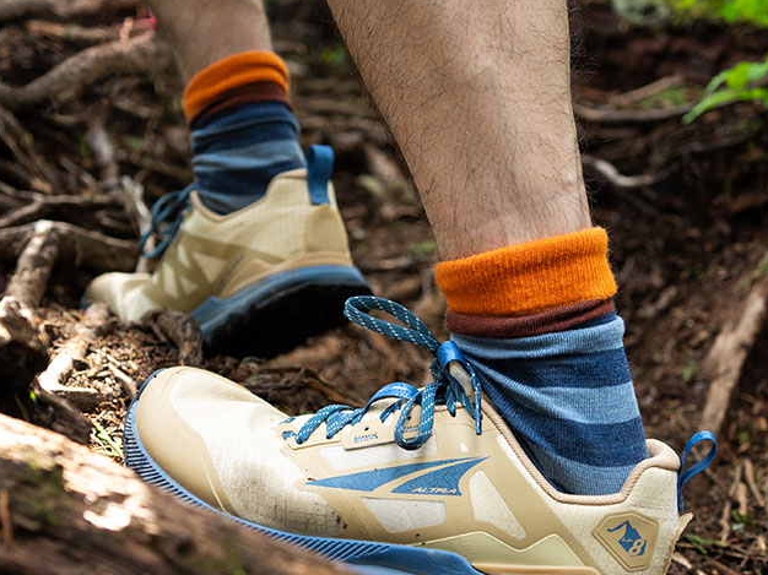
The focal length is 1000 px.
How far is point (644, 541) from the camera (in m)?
0.493
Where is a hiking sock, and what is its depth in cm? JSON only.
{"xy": [550, 354], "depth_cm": 48.3}
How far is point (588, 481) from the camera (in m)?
0.495
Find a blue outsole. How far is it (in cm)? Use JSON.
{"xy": [441, 571], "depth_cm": 51.5}
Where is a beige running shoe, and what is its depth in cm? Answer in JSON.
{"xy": [423, 492], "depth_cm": 51.2}
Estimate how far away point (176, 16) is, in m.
0.739
